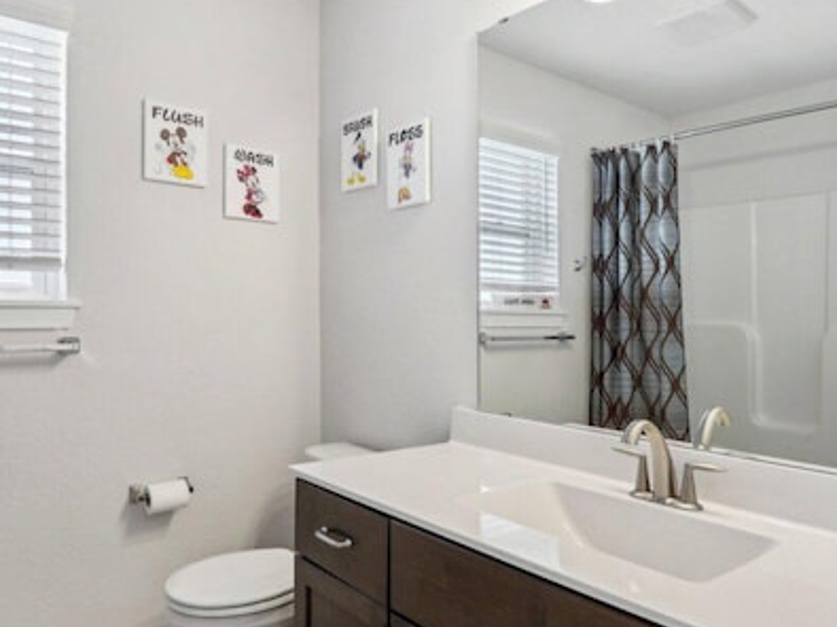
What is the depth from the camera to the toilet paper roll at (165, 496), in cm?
214.6
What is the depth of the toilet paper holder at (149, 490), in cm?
215.4
